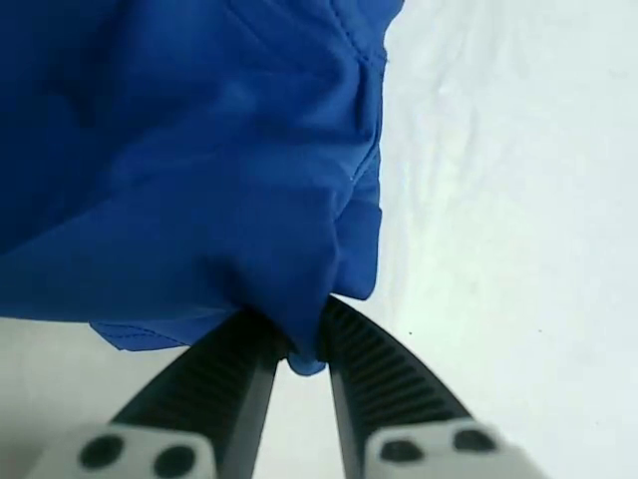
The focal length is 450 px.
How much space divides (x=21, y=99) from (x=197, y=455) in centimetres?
13.4

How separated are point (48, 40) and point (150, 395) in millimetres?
120

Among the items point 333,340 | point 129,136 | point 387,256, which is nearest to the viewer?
point 333,340

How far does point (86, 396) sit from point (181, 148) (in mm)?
119

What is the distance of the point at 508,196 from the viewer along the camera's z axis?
0.596 feet

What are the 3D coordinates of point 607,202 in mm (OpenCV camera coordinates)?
(120, -12, 185)

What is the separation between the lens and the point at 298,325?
0.414 ft

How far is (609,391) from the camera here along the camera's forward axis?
0.207 metres

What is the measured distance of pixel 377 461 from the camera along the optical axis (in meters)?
0.072

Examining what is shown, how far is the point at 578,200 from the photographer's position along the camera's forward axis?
0.184 m

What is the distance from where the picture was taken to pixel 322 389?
7.75 inches

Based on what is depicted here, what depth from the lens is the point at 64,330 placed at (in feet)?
0.602

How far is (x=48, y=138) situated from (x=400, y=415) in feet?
0.448

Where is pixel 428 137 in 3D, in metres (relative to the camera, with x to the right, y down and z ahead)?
(0.044, -0.037, 0.174)

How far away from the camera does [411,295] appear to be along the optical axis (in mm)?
189

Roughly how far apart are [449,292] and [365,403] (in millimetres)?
111

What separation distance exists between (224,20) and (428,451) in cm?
13.4

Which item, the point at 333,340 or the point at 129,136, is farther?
the point at 129,136

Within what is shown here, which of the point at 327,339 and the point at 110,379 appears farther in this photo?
the point at 110,379

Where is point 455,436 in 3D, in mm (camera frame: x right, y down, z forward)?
(24, 34, 76)

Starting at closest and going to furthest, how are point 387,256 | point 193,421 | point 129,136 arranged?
point 193,421
point 129,136
point 387,256

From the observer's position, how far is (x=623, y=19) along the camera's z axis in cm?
16.9

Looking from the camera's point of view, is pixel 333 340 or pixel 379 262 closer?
pixel 333 340
